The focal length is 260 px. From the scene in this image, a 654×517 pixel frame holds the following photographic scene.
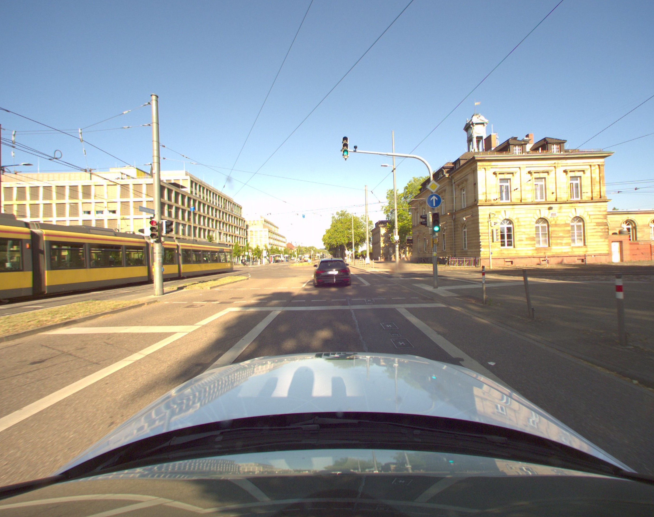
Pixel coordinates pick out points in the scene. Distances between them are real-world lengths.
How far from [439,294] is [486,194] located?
65.7 ft

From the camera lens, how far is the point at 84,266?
1317cm

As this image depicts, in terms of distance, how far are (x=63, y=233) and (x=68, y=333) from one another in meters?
9.90

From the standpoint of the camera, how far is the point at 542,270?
17.6m

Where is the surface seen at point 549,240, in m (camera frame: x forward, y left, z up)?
(24.37, -21.26, 1.70)

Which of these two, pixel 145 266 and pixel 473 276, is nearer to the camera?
pixel 473 276

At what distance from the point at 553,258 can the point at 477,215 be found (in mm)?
7971

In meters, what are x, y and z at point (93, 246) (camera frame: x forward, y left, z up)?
(16.23, 14.24, 0.72)

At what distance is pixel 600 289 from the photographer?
827 centimetres

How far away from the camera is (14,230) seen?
10439mm

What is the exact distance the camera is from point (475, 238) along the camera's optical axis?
2519 cm

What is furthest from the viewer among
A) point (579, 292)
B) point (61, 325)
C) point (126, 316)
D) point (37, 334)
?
point (579, 292)

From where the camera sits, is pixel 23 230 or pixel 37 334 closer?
pixel 37 334

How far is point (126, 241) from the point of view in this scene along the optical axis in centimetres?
1596

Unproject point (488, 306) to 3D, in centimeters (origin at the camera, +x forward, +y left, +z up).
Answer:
(704, -440, -130)

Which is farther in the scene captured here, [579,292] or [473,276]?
[473,276]

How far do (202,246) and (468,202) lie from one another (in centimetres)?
2693

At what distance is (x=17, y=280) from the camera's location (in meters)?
10.5

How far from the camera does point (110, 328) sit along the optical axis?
5.92 metres

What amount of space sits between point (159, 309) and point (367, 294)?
698 cm

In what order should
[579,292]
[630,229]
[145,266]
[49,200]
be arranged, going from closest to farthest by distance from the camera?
1. [579,292]
2. [145,266]
3. [630,229]
4. [49,200]

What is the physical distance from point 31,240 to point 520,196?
3370cm

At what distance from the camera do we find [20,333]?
17.7 feet
